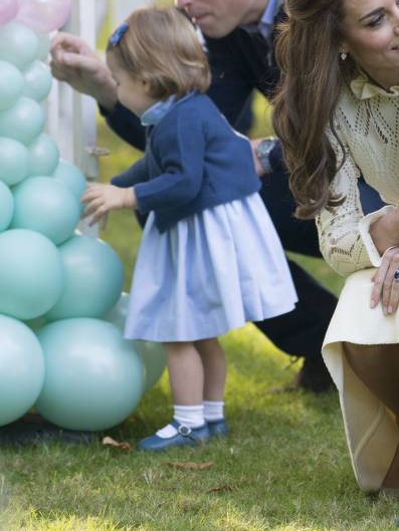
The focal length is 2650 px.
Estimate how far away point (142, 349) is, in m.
7.080
